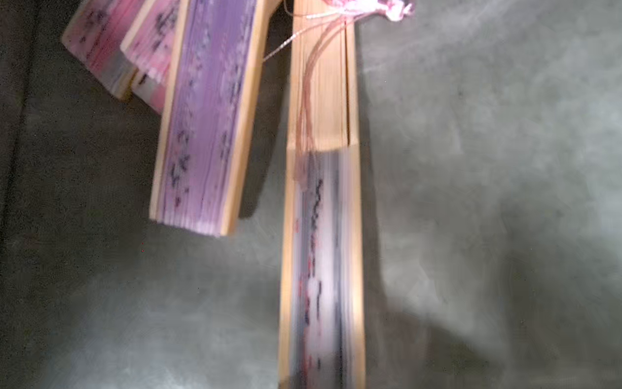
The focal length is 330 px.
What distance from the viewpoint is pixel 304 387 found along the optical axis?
0.089 metres

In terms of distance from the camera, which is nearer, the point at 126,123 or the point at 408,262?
the point at 408,262

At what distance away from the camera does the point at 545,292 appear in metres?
0.096

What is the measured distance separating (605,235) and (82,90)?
19.2 cm

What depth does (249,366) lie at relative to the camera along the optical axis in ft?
0.341

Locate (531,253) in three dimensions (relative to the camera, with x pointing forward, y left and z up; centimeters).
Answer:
(10.0, -6.9, -1.7)

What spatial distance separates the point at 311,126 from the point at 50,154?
0.339 feet

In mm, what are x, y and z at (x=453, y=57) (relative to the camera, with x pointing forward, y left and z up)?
(122, -51, 45)

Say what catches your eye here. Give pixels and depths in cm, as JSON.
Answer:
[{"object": "bag", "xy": [567, 199], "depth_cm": 10.2}]

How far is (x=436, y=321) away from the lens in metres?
0.100

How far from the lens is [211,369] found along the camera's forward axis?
4.14 inches

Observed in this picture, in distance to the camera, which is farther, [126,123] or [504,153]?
[126,123]

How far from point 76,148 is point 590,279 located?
18.3 cm

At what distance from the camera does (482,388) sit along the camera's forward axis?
0.303 feet

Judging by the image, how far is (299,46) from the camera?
0.408ft

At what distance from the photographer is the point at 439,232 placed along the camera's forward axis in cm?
10.7

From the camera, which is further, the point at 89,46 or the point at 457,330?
the point at 89,46

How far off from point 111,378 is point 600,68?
0.624ft
